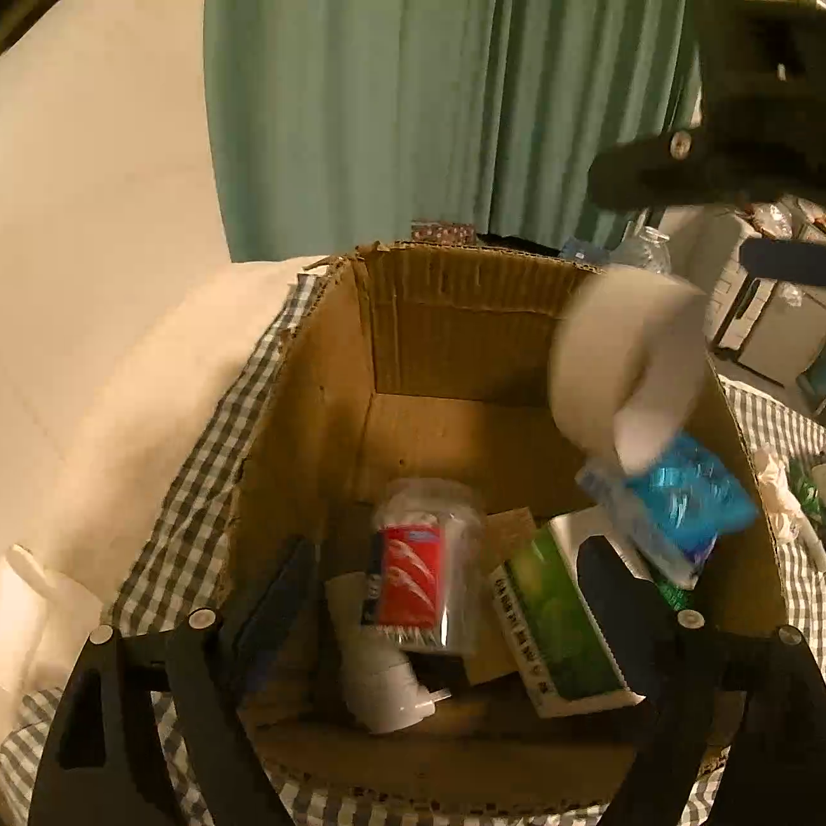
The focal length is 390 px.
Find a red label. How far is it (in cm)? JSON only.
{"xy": [412, 557], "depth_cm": 17.3}
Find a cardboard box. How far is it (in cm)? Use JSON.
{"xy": [415, 368], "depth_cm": 29.0}
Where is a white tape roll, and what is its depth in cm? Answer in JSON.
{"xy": [627, 368], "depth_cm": 10.0}
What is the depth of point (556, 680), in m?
0.145
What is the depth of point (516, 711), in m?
0.185
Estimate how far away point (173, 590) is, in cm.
20.7
